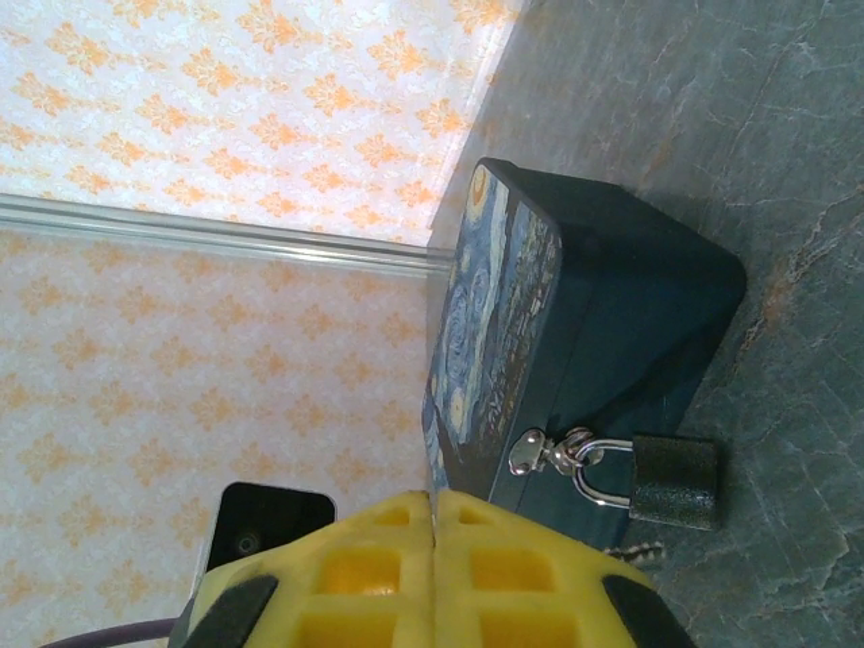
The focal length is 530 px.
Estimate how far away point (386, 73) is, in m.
0.548
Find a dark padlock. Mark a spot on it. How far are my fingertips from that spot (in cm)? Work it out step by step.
Where the fingertips would meet: at (439, 518), depth ≈ 9.3 cm
Dark padlock: at (677, 485), depth ≈ 18.7 cm
Forward = object depth - fingertip depth = 18.7 - 9.3 = 9.4 cm
Right of the fingertips ≈ 8.5 cm
Down from the fingertips ≈ 2.4 cm
Total distance = √(forward² + right² + down²) = √(9.4² + 8.5² + 2.4²) = 12.9 cm
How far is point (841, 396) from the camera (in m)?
0.149
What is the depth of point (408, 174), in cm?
69.5
